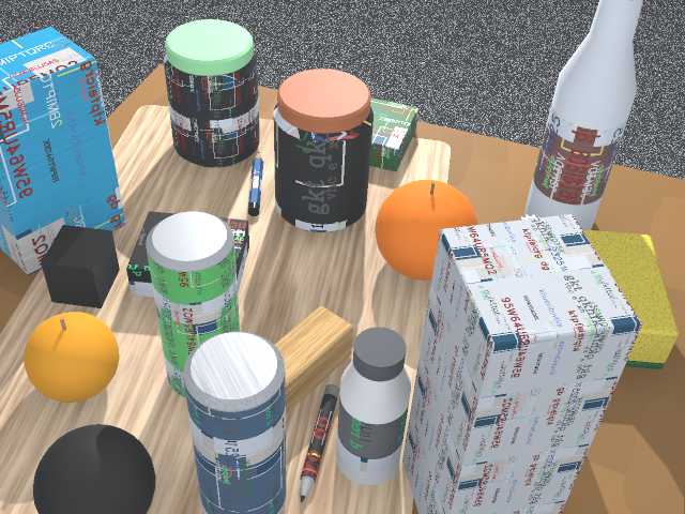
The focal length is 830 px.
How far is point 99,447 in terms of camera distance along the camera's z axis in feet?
1.544

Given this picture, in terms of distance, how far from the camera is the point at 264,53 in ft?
7.479

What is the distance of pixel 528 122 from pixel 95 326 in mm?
1697

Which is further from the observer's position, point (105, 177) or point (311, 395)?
point (105, 177)

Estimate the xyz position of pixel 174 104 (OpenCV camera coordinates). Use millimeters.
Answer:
(-148, -134, 734)

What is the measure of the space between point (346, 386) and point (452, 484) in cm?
8.7

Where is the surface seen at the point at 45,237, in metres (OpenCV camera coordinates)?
(-0.233, -0.016, 0.652)

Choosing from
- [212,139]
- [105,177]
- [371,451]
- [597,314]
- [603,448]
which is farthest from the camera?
[212,139]

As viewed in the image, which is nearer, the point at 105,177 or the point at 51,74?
the point at 51,74

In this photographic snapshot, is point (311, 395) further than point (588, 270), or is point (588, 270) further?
point (311, 395)

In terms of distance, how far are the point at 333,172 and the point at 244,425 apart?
28.4 centimetres

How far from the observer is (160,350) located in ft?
2.006

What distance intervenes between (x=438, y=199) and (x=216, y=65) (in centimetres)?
22.2

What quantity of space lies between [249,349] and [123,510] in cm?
12.1

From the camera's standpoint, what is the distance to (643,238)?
66.5 cm

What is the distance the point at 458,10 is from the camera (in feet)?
8.234

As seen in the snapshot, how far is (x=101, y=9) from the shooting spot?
2421 millimetres

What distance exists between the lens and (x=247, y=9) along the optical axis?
2.459m

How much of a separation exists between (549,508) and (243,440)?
0.180 m

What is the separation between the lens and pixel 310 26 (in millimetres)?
2400

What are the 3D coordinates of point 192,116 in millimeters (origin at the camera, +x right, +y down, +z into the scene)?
(-132, -123, 729)

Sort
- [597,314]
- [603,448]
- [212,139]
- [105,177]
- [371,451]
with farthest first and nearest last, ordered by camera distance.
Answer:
1. [212,139]
2. [105,177]
3. [603,448]
4. [371,451]
5. [597,314]

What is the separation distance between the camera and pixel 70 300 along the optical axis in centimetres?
63.7
